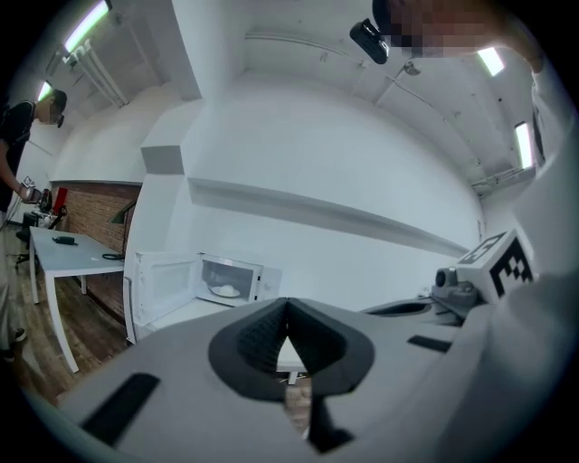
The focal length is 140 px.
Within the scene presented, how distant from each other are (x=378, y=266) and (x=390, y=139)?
4.481 feet

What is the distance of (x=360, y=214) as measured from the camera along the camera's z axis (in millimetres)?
1014

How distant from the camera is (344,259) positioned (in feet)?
3.37

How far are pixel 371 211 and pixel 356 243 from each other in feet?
0.95

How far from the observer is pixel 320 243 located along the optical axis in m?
1.02

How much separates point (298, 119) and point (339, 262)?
1255 millimetres

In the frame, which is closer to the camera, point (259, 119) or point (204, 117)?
point (204, 117)

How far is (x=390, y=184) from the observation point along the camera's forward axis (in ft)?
3.37

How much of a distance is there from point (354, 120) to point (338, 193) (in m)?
0.93

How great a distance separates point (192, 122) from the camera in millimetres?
674

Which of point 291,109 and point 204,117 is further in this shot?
point 291,109

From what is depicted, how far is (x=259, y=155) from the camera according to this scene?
0.89 meters

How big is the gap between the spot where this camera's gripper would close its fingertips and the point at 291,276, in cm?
89.3

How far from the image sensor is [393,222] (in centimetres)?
101.3

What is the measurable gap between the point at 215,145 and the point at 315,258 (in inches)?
45.18

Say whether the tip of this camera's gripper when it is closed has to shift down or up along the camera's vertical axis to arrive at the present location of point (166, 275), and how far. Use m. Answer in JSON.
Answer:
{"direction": "down", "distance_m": 0.112}

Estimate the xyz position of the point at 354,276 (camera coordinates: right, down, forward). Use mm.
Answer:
(525, 371, 1020)

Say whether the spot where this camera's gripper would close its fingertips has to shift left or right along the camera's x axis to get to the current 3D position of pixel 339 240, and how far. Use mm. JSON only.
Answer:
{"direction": "right", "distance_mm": 390}

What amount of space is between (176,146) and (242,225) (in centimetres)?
70.7

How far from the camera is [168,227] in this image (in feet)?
2.34

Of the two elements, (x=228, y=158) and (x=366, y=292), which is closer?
(x=228, y=158)

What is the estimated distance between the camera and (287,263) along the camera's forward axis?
0.97m

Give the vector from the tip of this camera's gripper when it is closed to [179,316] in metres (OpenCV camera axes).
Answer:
(-0.443, 0.288, 0.289)

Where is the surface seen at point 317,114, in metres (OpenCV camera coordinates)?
(0.255, -1.086, 1.030)

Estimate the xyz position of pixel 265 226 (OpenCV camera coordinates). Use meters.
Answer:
(-0.176, -0.032, 0.985)
